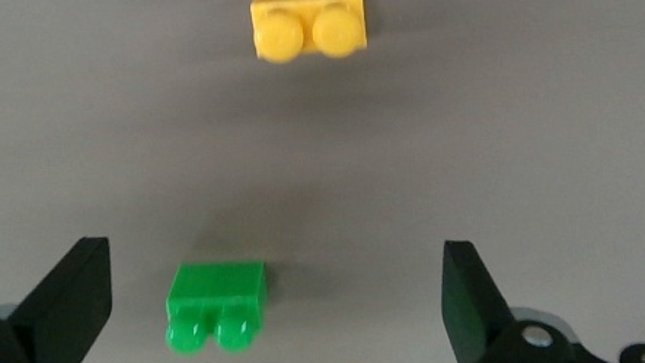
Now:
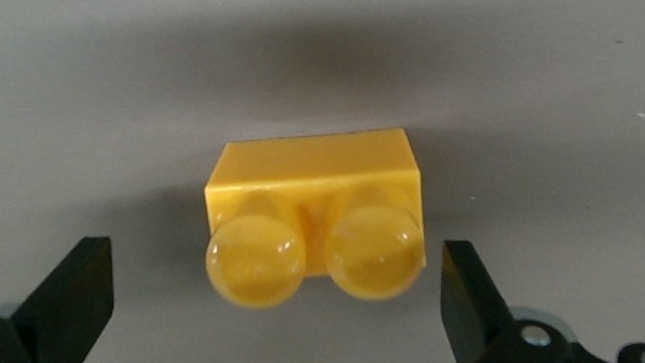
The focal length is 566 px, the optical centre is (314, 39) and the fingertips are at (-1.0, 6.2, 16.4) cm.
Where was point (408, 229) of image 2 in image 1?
[356, 23]
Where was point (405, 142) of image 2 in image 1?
out of view
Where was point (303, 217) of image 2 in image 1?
[301, 21]
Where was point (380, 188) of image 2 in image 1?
[342, 3]
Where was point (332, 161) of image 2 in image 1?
out of view
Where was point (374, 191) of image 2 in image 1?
[339, 4]
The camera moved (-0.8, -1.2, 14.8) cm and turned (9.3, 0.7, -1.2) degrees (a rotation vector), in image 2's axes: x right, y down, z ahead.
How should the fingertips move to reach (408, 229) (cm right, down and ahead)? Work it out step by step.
In image 1: (356, 23)
Lens distortion: small
Without the rotation = (356, 23) rotated by (-9.3, -0.7, 1.2) degrees = (349, 116)
Parallax in y = 116 - 229 = -113 px
Pixels from centre = 116 - 39 = 77 px
Depth = (focal length × move down - pixels from centre × move ahead) / parallax = (566 × (-1.2) - 77 × 14.8) / (-113) = (-679.2 - 1139.6) / (-113) = -1818.8 / (-113) = 16.1 cm
Right of the camera = (x - centre x) × depth / focal length = (408 - 314) × 16.1 / 566 = 2.7 cm
Down from the camera = (y - centre y) × depth / focal length = (229 - 39) × 16.1 / 566 = 5.4 cm
From the fingertips = (right, down, depth) - fingertips = (2.7, 5.4, 16.1) - (-1.0, 6.2, 16.4) = (3.7, -0.8, -0.3) cm
Between the fingers? maybe
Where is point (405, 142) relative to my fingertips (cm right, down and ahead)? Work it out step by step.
In image 1: out of view, so can't triangulate
Depth ≈ 18.6 cm
Right of the camera = (x - centre x) × depth / focal length = (405 - 314) × 18.6 / 566 = 3.0 cm
Down from the camera = (y - centre y) × depth / focal length = (142 - 39) × 18.6 / 566 = 3.4 cm
From the fingertips = (right, down, depth) - fingertips = (3.0, 3.4, 18.6) - (-1.0, 6.2, 16.4) = (4.0, -2.8, 2.2) cm
Between the fingers? no
